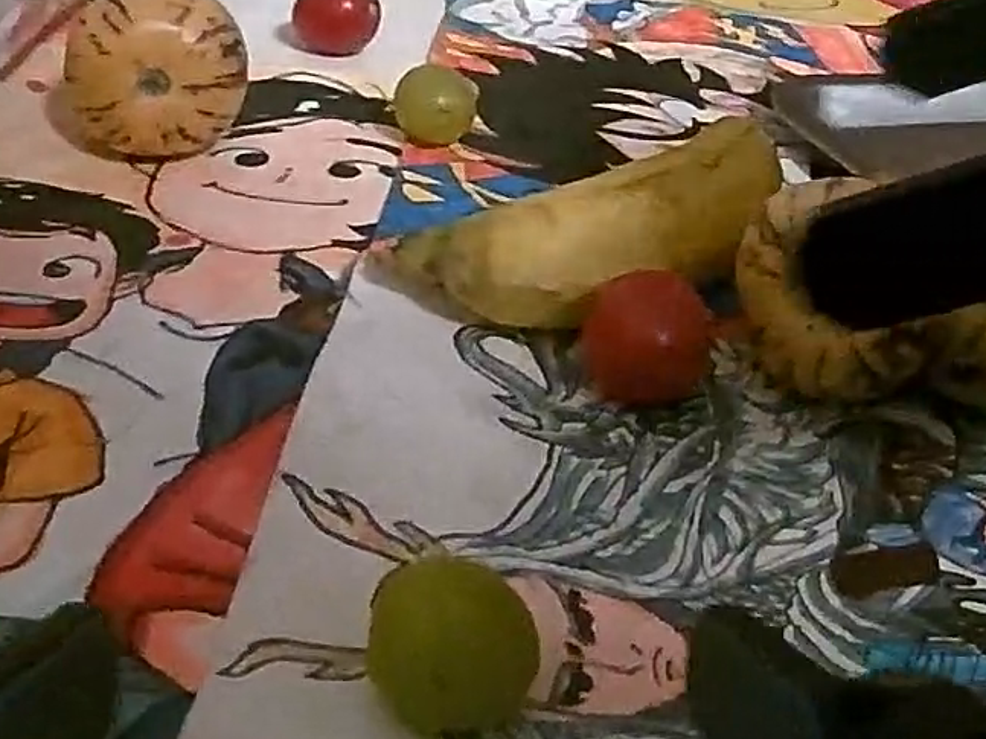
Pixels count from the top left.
To grasp the reddish fruit near (640, 340), the gripper must open about 0.03 metres.
The distance between the lens and the reddish fruit near (640, 340) is 0.23 metres.
